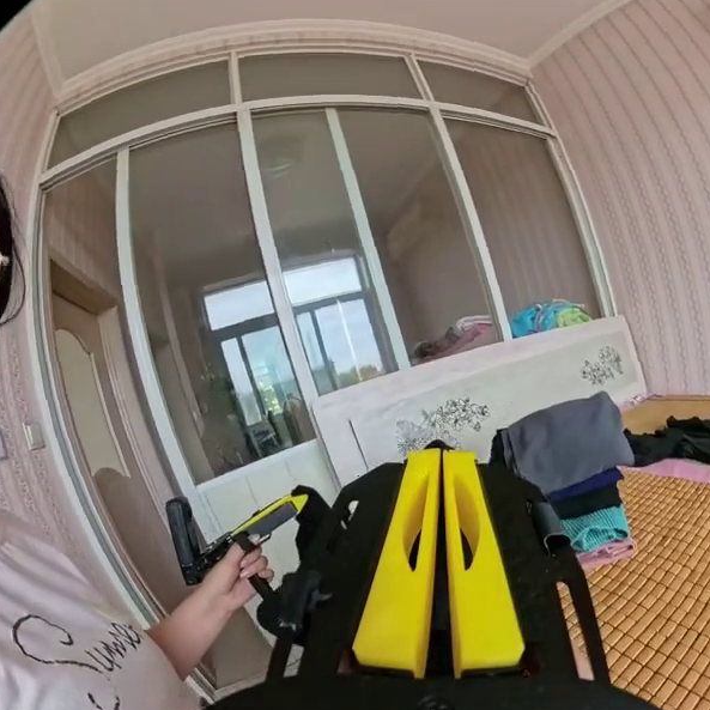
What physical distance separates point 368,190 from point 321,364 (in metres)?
0.761

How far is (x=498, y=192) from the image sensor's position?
2.291 metres

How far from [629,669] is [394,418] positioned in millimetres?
954

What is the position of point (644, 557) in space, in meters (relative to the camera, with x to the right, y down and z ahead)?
(0.582, 0.380, 0.421)

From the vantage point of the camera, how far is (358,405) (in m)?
1.106

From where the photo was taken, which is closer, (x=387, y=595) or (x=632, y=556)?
(x=387, y=595)

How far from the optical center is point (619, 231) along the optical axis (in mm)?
1485

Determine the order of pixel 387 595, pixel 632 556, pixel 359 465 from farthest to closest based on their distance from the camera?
1. pixel 359 465
2. pixel 632 556
3. pixel 387 595

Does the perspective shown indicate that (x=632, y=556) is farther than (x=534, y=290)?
No

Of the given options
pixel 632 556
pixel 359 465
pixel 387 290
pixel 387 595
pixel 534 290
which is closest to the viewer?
pixel 387 595

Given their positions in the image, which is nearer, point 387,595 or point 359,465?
point 387,595

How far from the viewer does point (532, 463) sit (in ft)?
1.970

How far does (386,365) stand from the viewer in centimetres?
124.9

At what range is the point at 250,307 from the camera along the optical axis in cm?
124.1

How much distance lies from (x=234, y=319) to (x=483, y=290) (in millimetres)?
1013

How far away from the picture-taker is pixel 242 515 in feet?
3.436

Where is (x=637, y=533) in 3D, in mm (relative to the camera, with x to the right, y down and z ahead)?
(635, 371, 502)

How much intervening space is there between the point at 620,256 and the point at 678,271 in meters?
0.354

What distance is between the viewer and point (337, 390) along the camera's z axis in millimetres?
1110

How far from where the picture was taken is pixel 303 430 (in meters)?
1.177

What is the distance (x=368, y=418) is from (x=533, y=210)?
75.15 inches

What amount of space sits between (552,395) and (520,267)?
1.323 m

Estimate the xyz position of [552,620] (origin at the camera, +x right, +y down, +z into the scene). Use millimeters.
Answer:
(37, 50, 43)
